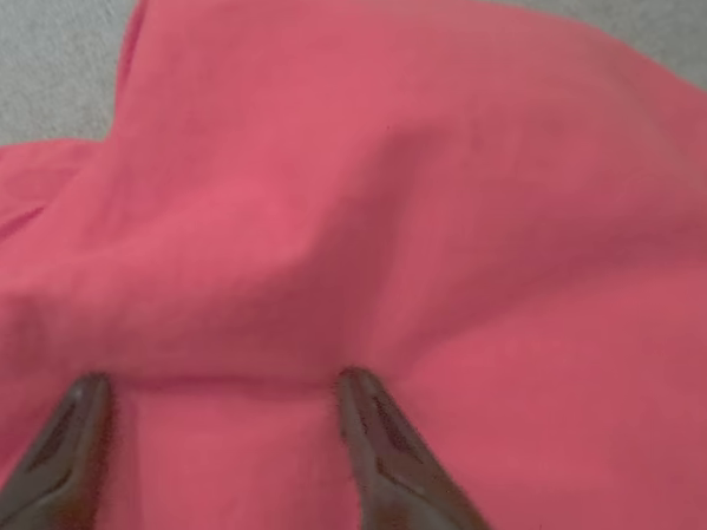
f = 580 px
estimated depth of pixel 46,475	7 cm
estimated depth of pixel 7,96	20 cm
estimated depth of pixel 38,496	7 cm
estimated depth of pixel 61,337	9 cm
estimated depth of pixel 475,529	7 cm
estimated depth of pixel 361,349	11 cm
